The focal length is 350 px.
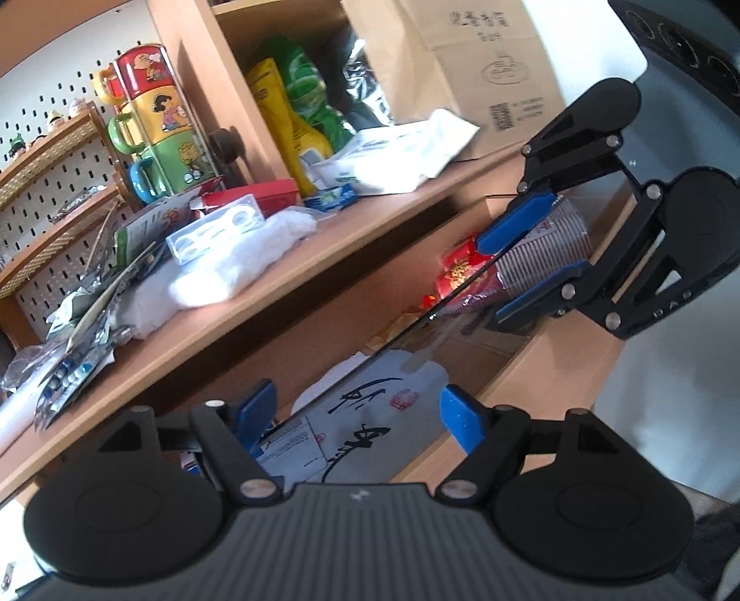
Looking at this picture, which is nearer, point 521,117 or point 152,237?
point 152,237

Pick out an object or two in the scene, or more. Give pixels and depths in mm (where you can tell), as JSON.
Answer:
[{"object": "red box", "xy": [268, 194], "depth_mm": 303}, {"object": "counter", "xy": [323, 258], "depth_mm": 248}, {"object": "white pouch", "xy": [394, 152], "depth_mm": 305}, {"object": "cardboard box", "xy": [471, 60], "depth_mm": 302}, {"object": "wooden drawer", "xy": [545, 371]}]

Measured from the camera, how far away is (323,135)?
451 mm

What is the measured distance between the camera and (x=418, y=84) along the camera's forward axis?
0.338 metres

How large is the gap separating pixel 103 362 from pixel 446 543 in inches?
10.07

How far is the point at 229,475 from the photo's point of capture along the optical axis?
0.209 ft

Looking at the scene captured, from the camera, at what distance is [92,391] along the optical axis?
0.196 meters

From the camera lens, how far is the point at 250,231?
0.255 m

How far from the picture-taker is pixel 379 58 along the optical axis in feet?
1.193

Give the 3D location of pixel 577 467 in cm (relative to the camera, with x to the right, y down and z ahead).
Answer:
(4.9, 3.6, 5.9)

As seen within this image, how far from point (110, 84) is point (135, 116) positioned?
0.069 metres

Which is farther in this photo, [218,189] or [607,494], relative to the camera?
[218,189]

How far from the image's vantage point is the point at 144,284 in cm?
24.8

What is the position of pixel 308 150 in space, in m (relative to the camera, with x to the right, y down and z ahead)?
(-0.072, -0.217, 0.442)

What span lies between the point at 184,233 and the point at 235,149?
17.1 centimetres

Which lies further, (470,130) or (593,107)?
(470,130)

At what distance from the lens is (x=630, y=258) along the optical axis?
0.111 m

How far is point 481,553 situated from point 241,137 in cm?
40.8
